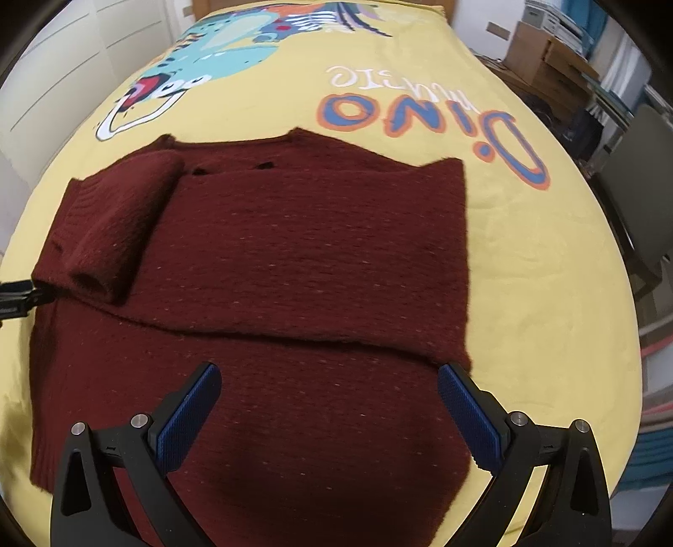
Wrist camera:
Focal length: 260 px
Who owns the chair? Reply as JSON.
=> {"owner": null, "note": "can't tell from the photo"}
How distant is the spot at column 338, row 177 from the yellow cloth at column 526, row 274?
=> Roughly 7.9 in.
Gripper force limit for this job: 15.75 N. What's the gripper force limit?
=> 15.75 N
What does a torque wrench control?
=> How tightly a fastener is turned
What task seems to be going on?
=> A robot seems to be folding a dark red knitted garment on a bed.
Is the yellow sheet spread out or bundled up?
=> Spread out
